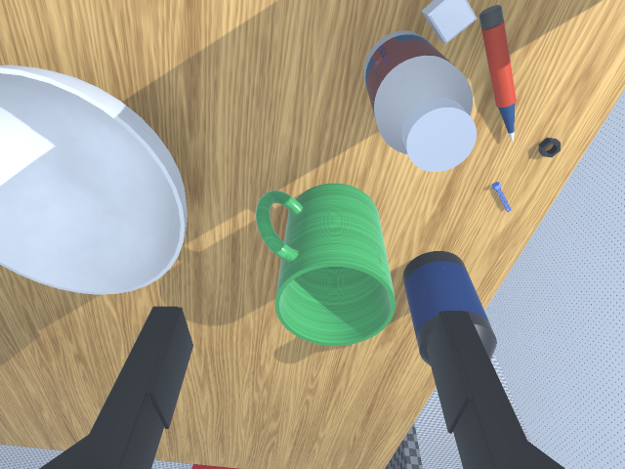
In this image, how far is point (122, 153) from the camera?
1.009 ft

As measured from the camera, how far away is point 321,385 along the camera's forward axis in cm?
50.4

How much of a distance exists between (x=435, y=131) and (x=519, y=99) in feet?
0.51

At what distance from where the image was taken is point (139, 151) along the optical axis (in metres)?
0.30

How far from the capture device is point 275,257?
373 mm

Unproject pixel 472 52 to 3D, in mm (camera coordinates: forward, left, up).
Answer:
(258, -108, 123)

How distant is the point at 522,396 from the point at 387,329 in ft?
2.04

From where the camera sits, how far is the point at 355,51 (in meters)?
0.26

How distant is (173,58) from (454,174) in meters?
0.23

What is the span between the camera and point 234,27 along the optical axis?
0.25 m

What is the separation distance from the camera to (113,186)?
32.6cm

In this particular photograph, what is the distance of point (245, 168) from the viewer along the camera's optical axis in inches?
12.45

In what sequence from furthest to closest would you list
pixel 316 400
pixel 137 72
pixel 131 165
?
pixel 316 400 → pixel 131 165 → pixel 137 72

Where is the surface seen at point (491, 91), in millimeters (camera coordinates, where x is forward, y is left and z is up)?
(273, -128, 102)

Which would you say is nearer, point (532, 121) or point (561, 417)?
point (532, 121)

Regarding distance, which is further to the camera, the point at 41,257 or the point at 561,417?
the point at 561,417

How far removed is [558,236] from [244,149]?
2.528ft
